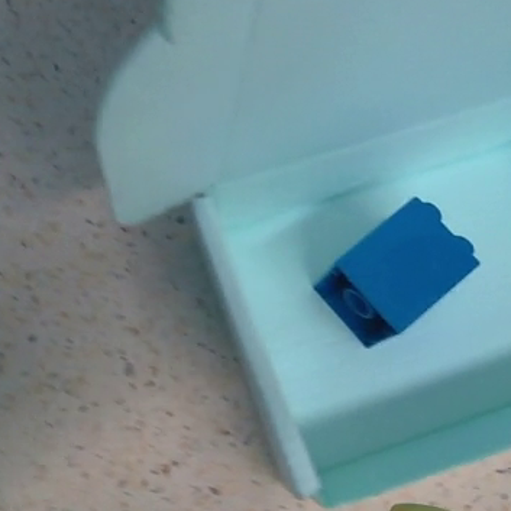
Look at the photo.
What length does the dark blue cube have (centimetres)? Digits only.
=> 4.8
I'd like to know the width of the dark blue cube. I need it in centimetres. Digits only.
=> 3.1
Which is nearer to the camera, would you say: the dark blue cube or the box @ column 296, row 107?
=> box
